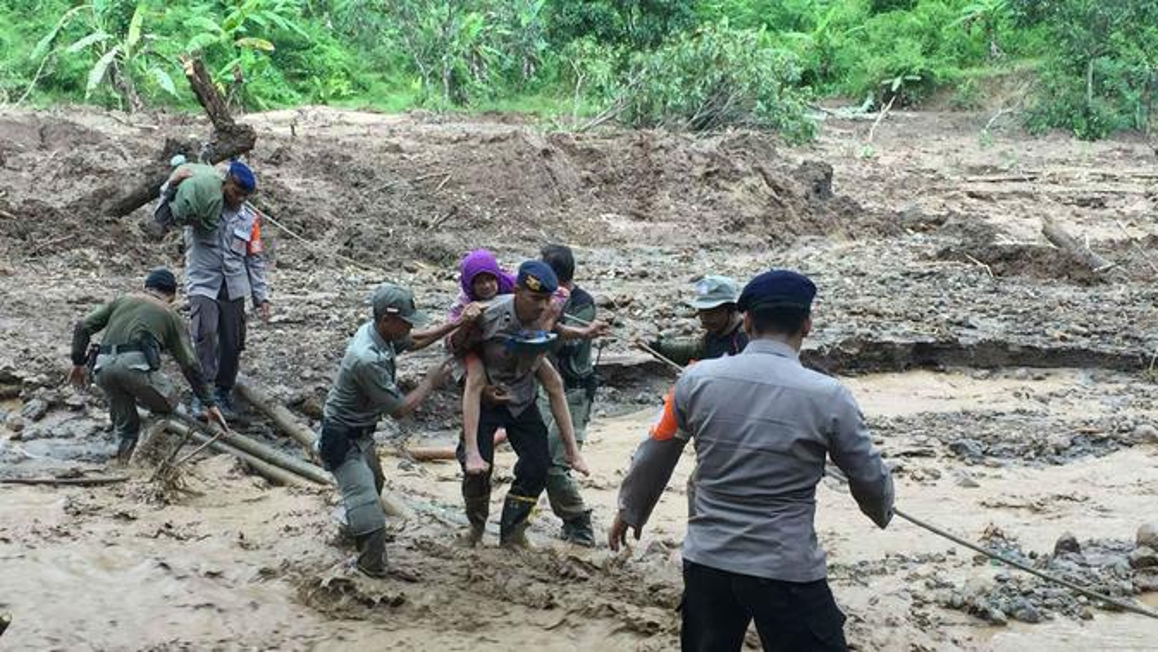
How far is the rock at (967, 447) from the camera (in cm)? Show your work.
Edge pixels: (947, 446), (983, 451)
Physical size ≈ 26.1 cm
Apparent size = sqrt((983 - 947)^2 + (451 - 446)^2) = 36 px
Focal length ≈ 1330 px
Depth = focal length * physical size / apparent size = 1330 * 26.1 / 36 = 964.2 cm
